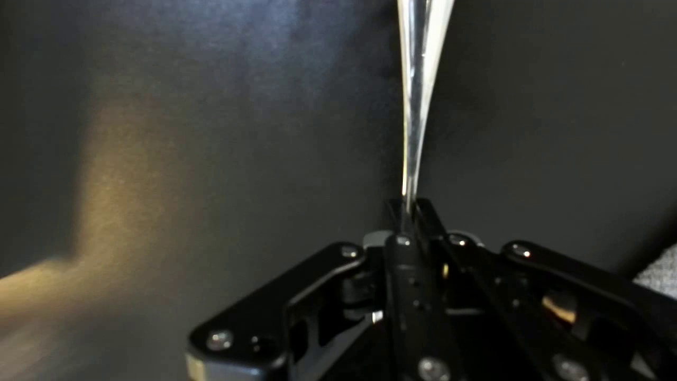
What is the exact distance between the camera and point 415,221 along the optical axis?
0.497 feet

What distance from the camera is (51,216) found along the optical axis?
213mm

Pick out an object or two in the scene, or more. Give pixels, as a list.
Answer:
- metal fork [418, 79]

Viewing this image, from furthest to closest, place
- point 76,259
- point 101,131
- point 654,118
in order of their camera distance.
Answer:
point 76,259, point 101,131, point 654,118

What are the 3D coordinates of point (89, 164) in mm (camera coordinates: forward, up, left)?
(195, 13, 126)

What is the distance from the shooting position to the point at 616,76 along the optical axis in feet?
0.514

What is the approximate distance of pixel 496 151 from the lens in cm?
17.6

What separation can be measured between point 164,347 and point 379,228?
174mm

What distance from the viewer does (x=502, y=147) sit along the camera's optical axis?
0.175 meters

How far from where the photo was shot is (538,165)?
17.8cm

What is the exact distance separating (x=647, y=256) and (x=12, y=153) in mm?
324

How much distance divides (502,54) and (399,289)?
112 mm

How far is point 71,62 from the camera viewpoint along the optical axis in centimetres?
17.1

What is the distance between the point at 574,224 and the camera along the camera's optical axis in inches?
7.54

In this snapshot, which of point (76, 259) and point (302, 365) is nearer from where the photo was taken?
point (302, 365)

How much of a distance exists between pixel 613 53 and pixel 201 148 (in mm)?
180

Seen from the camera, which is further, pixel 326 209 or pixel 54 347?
pixel 54 347

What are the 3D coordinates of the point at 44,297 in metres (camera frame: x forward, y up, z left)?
(0.244, -0.067, 0.186)
